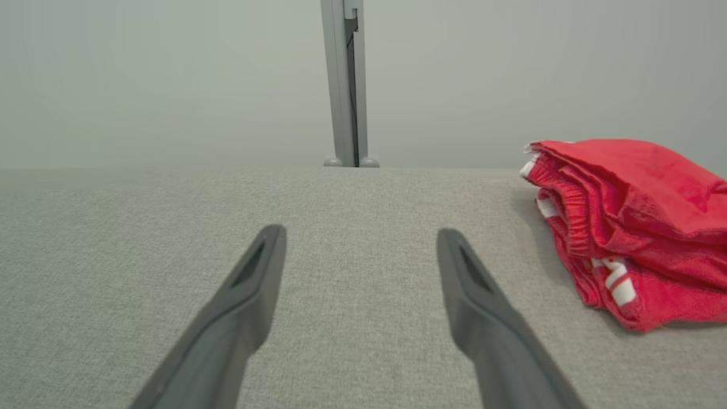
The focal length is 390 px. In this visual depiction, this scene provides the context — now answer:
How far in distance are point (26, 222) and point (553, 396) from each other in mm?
461

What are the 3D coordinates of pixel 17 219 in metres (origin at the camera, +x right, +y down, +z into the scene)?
(-0.334, 0.014, 0.362)

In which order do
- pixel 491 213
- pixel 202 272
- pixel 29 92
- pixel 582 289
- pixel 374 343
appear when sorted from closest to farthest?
pixel 374 343 < pixel 582 289 < pixel 202 272 < pixel 491 213 < pixel 29 92

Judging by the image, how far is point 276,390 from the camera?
7.81 inches

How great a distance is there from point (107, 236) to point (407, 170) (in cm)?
29.7

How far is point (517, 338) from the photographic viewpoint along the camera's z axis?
71 mm

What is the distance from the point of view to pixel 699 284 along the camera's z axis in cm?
22.7

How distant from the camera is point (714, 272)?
0.725ft

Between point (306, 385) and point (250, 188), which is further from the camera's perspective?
point (250, 188)

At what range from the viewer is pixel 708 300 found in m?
0.220

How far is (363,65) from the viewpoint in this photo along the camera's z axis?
0.650m

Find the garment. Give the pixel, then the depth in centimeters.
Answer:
[665,234], 22.1 centimeters

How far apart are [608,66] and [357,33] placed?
1.306ft

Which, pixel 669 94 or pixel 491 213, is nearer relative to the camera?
pixel 491 213

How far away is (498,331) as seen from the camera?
0.240 ft

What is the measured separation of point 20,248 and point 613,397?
443 millimetres

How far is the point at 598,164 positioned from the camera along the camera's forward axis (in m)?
0.246

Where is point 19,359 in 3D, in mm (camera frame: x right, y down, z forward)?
(-207, 93, 220)
